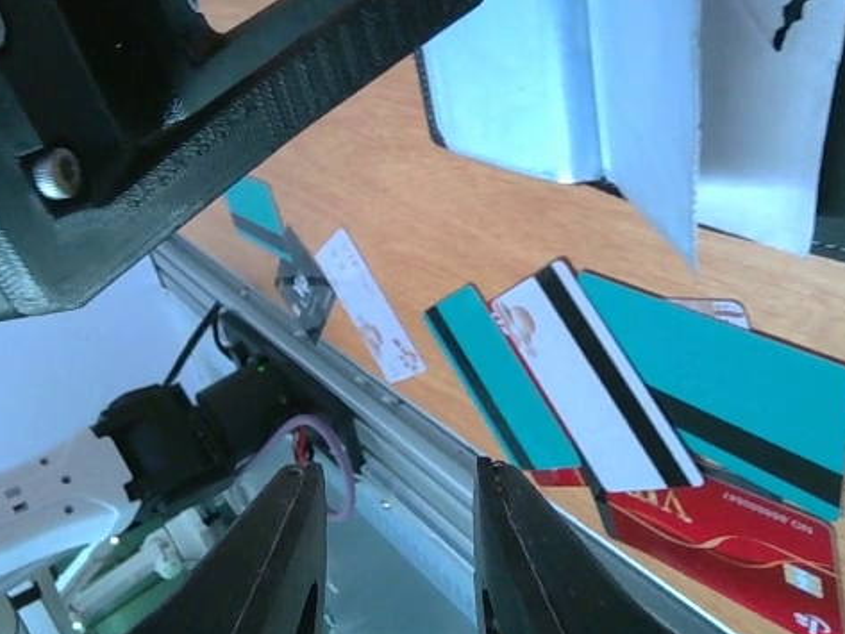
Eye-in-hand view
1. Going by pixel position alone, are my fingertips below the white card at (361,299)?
Yes.
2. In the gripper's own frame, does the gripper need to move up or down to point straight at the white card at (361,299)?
To aim directly at the white card at (361,299), the end effector must shift, in its own frame, down.
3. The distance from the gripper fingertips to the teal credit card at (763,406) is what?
The Euclidean distance from the gripper fingertips to the teal credit card at (763,406) is 141 mm.
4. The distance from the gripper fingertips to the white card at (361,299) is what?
The Euclidean distance from the gripper fingertips to the white card at (361,299) is 289 mm.
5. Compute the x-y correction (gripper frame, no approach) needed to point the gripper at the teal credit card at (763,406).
Aligning the claw with the teal credit card at (763,406) in the gripper frame takes 101 mm to the right and 51 mm down.
